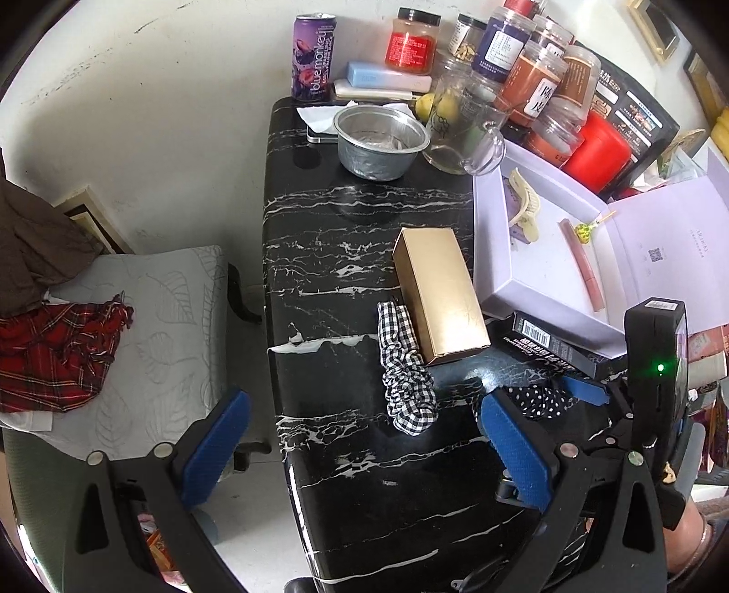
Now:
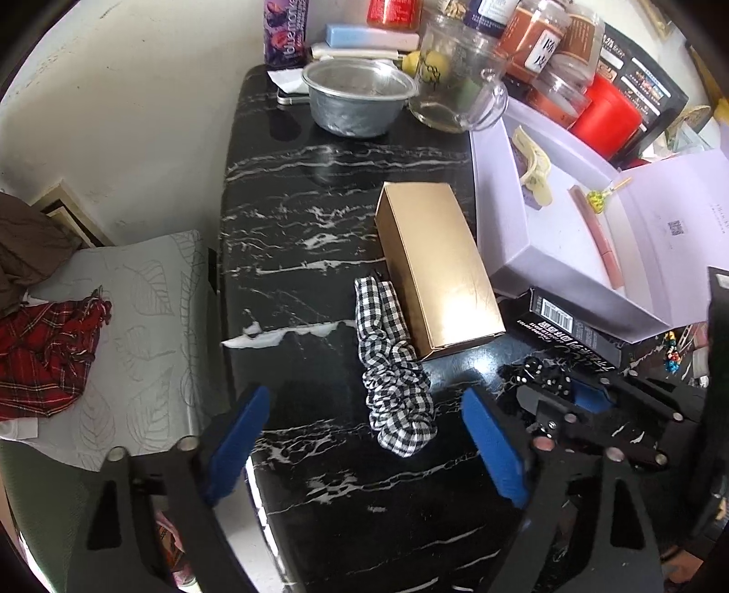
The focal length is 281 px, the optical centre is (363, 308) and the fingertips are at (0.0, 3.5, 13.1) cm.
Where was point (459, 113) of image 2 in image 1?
[464, 158]
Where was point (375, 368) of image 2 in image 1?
[393, 369]
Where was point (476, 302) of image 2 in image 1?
[469, 322]
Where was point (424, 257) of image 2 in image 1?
[430, 287]
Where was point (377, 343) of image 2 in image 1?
[394, 351]
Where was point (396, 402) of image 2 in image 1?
[408, 394]
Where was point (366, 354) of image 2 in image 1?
[386, 359]
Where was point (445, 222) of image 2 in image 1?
[448, 260]
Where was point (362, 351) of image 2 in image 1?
[383, 356]
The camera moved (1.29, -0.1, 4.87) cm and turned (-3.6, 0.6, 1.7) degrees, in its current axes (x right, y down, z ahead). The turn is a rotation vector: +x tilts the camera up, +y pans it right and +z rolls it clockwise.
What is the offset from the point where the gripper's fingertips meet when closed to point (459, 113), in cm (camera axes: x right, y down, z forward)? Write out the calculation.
Match in image 1: (464, 158)
Lens distortion: too large to triangulate
Depth by eye ≈ 20.8 cm
Right of the camera ≈ 9.2 cm
Down from the camera ≈ -18.6 cm
From the fingertips = (right, down, depth) - fingertips = (9.2, -18.6, 20.8) - (0.0, 3.5, 13.1) = (9.2, -22.1, 7.7) cm
Is that point where the fingertips would close? no
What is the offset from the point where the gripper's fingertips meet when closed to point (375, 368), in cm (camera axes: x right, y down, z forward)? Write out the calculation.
Match in image 1: (393, 369)
Lens distortion: small
With the camera's turn undone = (393, 369) rotated by (3.6, -0.6, -1.7) degrees = (391, 350)
Parallax in y = 350 - 368 = -18 px
Pixels from centre = 350 - 308 = 42 px
Depth = (focal length · move down - pixels from centre · move ahead) / parallax = (281 · (-0.1) - 42 · 4.87) / (-18) = (-28.1 - 204.54) / (-18) = -232.64 / (-18) = 12.9 cm
Right of the camera = (x - centre x) · depth / focal length = (375 - 363) · 12.9 / 281 = 0.6 cm
Down from the camera = (y - centre y) · depth / focal length = (368 - 308) · 12.9 / 281 = 2.8 cm
From the fingertips = (right, down, depth) - fingertips = (0.6, 2.8, 12.9) - (0.0, 3.5, 13.1) = (0.6, -0.7, -0.2) cm
Is that point where the fingertips would close? yes
